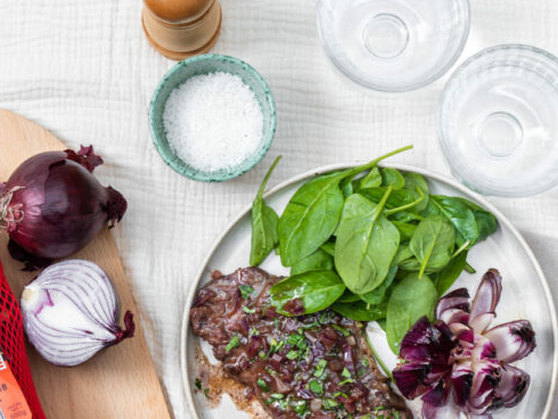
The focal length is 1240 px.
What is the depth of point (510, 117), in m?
0.83
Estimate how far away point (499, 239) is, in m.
0.79
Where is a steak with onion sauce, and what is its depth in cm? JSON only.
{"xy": [319, 399], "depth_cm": 76.9}
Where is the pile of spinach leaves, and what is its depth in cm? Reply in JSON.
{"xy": [368, 244], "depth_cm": 74.9}
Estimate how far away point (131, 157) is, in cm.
82.6
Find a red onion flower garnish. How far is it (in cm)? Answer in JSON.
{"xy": [466, 363], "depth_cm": 75.7}
